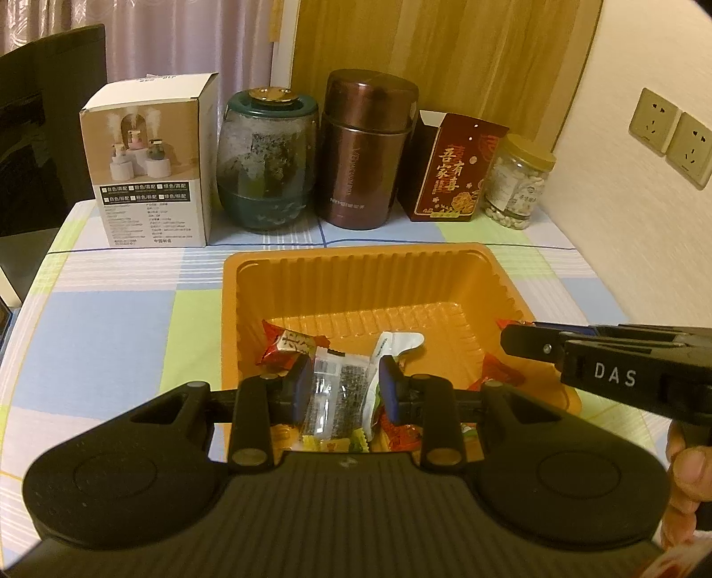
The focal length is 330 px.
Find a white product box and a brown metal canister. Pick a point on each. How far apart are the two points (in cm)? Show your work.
White product box: pixel (154, 169), depth ≈ 28.3 cm
Brown metal canister: pixel (364, 151), depth ≈ 36.5 cm
Difference in the image plane ≈ 21.8 cm
Depth difference = 36.5 − 28.3 = 8.2 cm
Straight-line distance = √(difference in the image plane² + depth difference²) = √(21.8² + 8.2²) = 23.3 cm
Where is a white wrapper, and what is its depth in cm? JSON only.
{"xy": [398, 345], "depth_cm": 28.3}
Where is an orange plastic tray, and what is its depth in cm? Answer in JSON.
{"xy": [369, 285], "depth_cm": 32.5}
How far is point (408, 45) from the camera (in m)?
0.358
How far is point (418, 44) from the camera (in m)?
0.359
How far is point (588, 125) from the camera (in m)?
0.436
